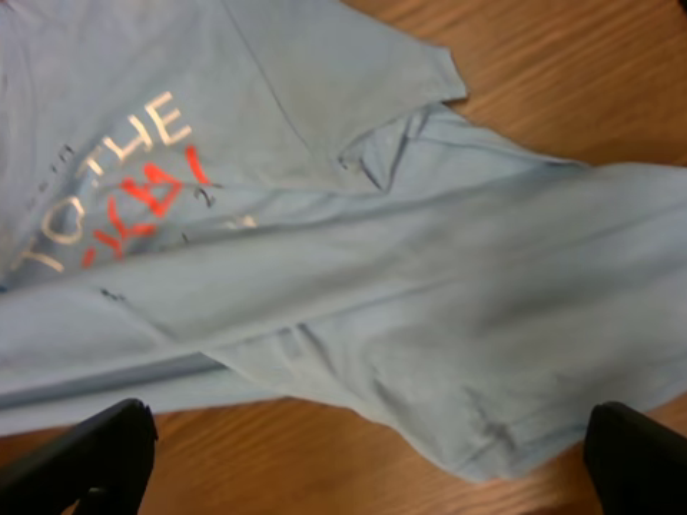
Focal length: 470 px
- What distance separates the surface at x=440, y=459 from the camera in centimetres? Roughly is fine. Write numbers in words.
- thirty-two centimetres
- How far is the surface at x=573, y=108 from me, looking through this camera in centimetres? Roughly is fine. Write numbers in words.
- twenty-seven centimetres
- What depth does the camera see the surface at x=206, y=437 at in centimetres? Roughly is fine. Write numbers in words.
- thirty-seven centimetres
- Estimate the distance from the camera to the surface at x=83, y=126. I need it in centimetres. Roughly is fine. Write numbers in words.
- thirty-five centimetres
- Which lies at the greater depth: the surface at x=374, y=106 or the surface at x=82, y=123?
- the surface at x=82, y=123
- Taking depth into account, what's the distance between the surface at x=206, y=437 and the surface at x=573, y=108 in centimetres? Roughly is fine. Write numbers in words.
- thirty-five centimetres
